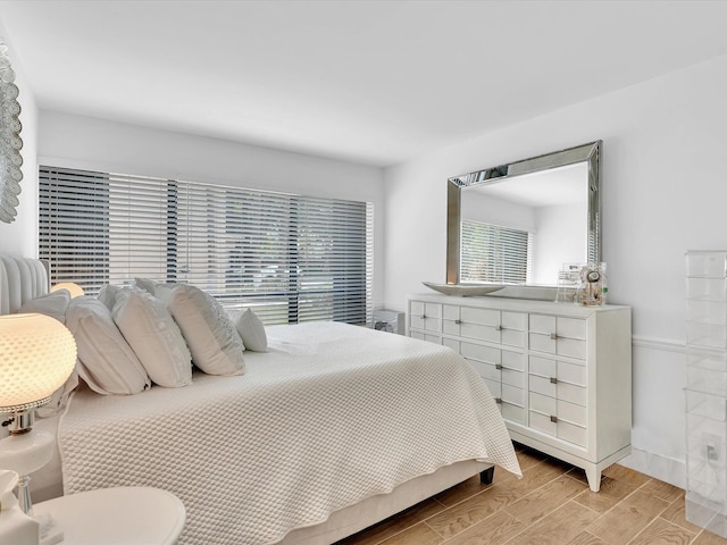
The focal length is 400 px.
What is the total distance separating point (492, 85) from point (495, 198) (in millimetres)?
1051

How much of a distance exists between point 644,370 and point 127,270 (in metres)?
3.86

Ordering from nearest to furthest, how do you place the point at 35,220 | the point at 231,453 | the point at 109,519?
the point at 109,519 → the point at 231,453 → the point at 35,220

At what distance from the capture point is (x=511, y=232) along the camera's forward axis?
325 centimetres

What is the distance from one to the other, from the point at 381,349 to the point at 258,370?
2.41 feet

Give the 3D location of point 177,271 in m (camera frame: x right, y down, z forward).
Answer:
(-1.64, -0.01, 3.53)

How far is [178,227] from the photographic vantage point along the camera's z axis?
3.54 meters

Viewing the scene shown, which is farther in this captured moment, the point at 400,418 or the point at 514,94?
the point at 514,94

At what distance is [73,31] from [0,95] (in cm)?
76

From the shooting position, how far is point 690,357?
215 cm

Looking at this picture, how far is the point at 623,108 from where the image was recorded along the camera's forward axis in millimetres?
2592

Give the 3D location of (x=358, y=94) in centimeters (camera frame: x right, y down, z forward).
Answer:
(-3, -121, 272)

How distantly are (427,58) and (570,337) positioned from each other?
1.83 m

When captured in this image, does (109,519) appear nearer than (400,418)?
Yes

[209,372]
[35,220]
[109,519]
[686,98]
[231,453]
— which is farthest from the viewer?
[35,220]

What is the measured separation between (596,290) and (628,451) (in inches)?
41.2

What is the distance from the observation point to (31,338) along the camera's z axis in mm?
930

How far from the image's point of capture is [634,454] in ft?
8.39

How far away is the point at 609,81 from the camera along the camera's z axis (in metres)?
2.49

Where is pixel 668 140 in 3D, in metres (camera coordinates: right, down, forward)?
(1.83, -0.80, 2.40)

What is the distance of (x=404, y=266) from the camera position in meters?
4.44

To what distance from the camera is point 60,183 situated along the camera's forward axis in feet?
10.1
